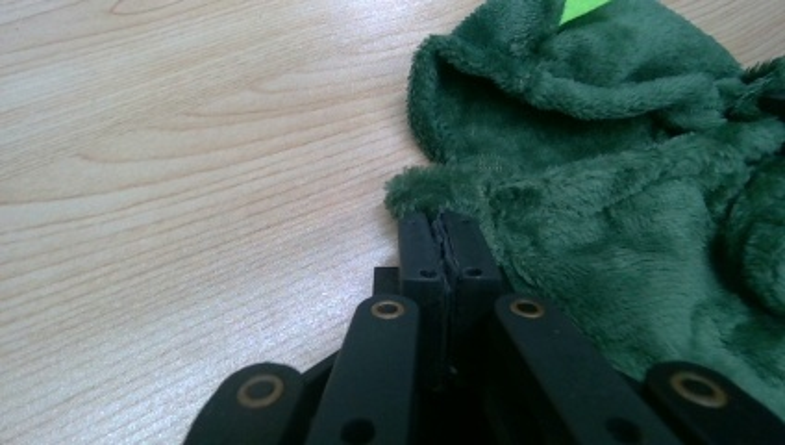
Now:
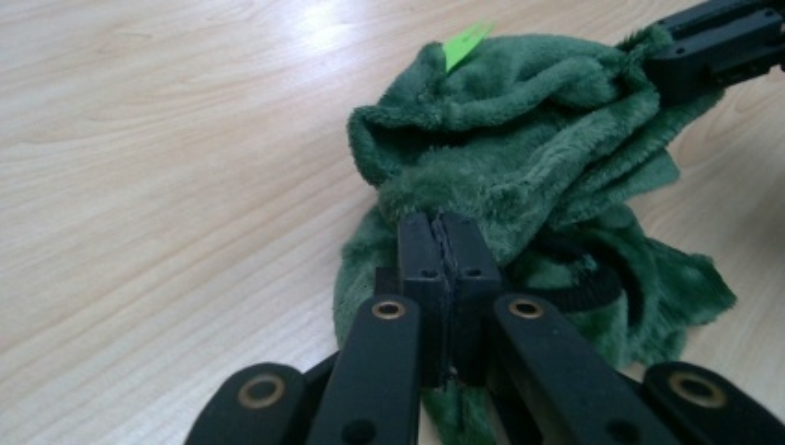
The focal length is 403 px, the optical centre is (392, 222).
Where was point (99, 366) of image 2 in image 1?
out of view
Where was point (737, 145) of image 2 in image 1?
out of view
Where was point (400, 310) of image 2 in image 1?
on the gripper
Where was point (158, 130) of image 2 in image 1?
[205, 192]
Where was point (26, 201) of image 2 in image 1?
out of view
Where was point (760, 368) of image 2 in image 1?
out of view
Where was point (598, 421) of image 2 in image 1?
on the gripper
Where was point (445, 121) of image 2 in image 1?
moved
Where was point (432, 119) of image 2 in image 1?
moved
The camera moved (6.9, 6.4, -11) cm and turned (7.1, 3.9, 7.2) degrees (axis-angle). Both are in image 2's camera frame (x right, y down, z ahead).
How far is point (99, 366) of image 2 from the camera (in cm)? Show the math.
Same point in image 1: out of view, so can't triangulate
Depth ≈ 16.1 cm
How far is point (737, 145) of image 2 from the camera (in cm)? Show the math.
Same point in image 1: out of view, so can't triangulate
Depth ≈ 27.1 cm
